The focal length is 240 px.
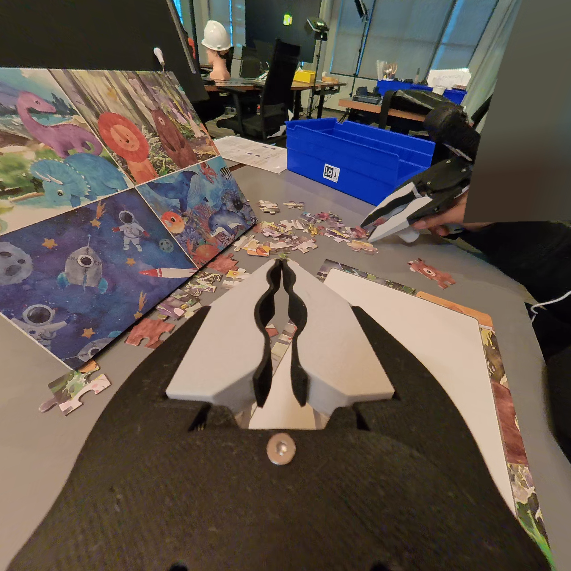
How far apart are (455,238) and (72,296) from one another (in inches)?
20.66

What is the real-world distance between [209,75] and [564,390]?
10.279 ft

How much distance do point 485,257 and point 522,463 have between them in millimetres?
308

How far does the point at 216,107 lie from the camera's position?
2297 millimetres

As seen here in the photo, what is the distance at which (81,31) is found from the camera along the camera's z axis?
0.817ft

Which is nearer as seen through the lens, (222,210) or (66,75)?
(66,75)

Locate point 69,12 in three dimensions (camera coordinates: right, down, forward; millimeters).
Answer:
(-216, -273, 240)

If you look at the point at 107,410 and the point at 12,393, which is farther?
the point at 12,393

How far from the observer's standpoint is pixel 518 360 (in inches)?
9.97

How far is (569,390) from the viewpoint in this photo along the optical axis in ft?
0.708

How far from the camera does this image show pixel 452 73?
1978mm

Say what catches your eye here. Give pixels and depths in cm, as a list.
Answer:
- picture board (92, 216): 22.2 cm
- puzzle tray (506, 417): 20.7 cm
- blue bin (355, 154): 47.9 cm

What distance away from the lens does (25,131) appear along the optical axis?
19.5cm

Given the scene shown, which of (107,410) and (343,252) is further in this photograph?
(343,252)

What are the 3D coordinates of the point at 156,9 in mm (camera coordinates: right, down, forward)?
(-174, -371, 323)

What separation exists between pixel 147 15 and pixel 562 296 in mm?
642

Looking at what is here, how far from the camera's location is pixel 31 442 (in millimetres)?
162

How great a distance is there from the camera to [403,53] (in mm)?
4996
